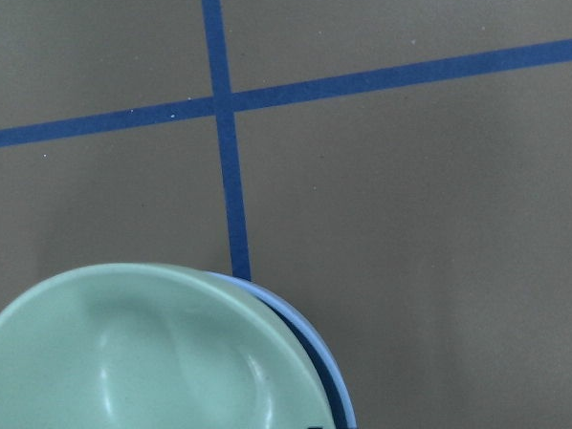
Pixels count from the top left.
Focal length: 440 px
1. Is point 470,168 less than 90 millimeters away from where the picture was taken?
No.
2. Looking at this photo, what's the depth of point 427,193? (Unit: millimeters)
Approximately 213 millimeters.
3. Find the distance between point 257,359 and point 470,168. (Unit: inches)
Approximately 5.2 inches.
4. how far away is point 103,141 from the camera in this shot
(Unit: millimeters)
Approximately 245 millimeters.
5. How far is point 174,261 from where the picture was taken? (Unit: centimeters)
Approximately 23.9 centimeters.
